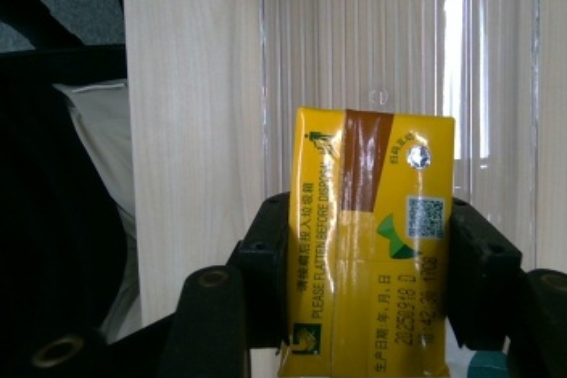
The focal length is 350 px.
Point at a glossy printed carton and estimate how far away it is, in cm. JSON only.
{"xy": [371, 242], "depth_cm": 7.1}
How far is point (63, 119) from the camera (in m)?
0.341
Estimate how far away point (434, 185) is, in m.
0.072
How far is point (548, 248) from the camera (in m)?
0.280
